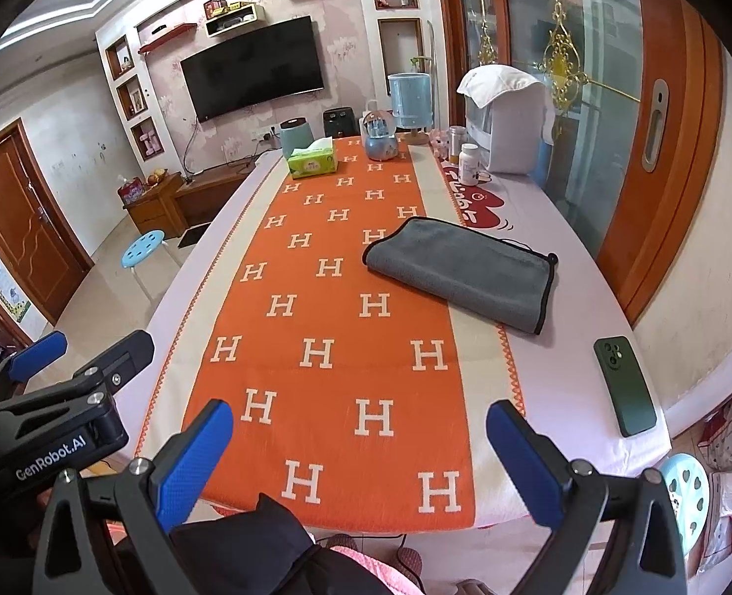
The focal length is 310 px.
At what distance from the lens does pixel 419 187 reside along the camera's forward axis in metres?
0.699

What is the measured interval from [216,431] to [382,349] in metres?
0.311

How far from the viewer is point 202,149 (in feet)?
7.269

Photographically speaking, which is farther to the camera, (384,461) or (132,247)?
(132,247)

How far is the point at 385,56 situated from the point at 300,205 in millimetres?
1858

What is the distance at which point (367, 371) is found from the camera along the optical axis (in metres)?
0.375

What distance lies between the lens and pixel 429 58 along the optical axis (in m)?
1.597

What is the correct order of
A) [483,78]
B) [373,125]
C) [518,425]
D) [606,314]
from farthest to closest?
[373,125], [483,78], [606,314], [518,425]

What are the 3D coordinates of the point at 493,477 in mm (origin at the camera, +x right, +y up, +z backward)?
(138, -190, -260)

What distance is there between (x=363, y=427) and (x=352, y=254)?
316 millimetres

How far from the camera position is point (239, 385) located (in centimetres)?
37.7

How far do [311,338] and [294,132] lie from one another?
0.758 metres

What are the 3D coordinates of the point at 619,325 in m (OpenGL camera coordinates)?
(0.414, -0.040, -0.364)

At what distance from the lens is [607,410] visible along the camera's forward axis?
281 millimetres

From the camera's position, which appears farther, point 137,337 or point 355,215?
point 355,215

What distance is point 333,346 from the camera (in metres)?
0.408

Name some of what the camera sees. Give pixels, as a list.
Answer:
- dark green phone (628, 386)

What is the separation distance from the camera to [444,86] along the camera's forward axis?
5.279 feet
